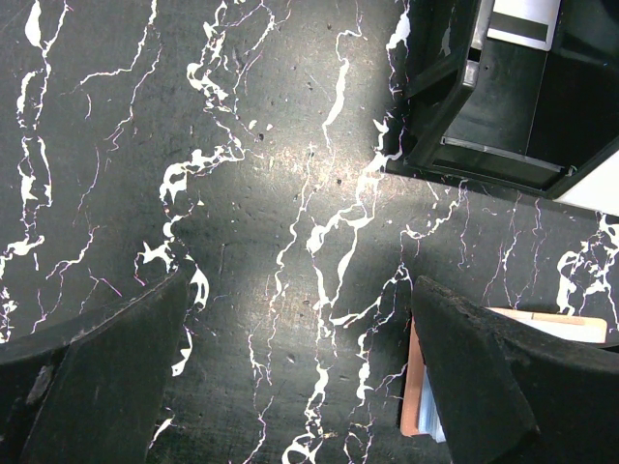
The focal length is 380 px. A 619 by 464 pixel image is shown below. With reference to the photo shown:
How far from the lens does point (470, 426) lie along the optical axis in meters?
0.096

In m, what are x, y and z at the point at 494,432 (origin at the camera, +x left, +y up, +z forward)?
(-0.043, -0.045, 0.084)

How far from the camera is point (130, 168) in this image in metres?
0.251

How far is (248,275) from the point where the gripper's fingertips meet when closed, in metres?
0.127

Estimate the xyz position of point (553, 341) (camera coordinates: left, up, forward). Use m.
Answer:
(-0.056, -0.024, 0.084)

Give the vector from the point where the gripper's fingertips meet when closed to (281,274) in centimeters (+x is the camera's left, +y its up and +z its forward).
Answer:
(1.3, -1.0, 12.5)

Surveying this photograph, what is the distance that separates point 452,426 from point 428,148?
17.2cm

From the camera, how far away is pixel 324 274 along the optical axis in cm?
28.0

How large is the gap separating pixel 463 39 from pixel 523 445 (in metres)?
0.203

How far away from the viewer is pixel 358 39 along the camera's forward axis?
269 millimetres

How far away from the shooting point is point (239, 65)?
257 millimetres

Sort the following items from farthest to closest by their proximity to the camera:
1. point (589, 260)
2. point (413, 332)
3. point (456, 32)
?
1. point (589, 260)
2. point (413, 332)
3. point (456, 32)

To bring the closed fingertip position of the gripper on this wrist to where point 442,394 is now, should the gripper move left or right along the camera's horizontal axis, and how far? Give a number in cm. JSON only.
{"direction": "right", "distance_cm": 4.4}

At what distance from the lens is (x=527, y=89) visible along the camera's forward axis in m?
0.289

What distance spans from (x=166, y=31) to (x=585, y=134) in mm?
283

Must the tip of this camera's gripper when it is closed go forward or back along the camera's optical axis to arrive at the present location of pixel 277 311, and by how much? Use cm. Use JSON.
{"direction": "forward", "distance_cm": 12.7}

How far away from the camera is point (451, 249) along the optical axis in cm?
29.5

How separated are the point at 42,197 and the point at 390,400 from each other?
0.950ft

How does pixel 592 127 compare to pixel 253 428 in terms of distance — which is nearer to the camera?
pixel 592 127

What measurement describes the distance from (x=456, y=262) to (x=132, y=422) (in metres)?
0.258

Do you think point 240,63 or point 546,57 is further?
point 546,57

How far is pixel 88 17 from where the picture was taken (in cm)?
23.9

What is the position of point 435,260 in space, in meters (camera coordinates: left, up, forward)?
(-0.103, -0.020, 0.294)

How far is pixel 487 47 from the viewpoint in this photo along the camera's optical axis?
28.1cm

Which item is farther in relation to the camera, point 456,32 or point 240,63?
point 240,63

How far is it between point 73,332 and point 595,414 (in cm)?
10.1

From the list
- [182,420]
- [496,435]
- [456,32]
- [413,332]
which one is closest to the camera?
[496,435]
